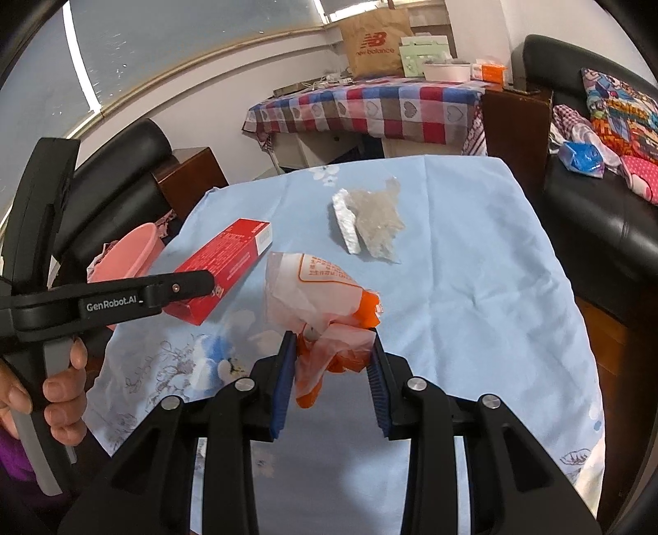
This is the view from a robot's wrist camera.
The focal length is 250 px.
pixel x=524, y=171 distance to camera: 48 cm
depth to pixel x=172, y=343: 23 cm
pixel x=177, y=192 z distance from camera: 59 cm
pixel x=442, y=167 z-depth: 30 cm
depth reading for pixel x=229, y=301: 25 cm
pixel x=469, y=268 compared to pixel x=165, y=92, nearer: pixel x=469, y=268
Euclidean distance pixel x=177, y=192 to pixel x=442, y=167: 66 cm
